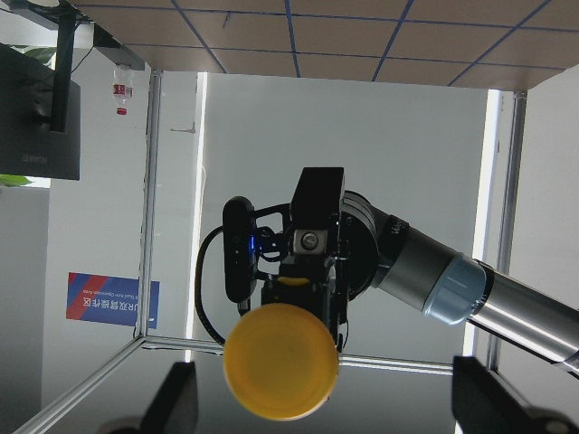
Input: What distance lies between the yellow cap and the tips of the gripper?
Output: About 32 millimetres.
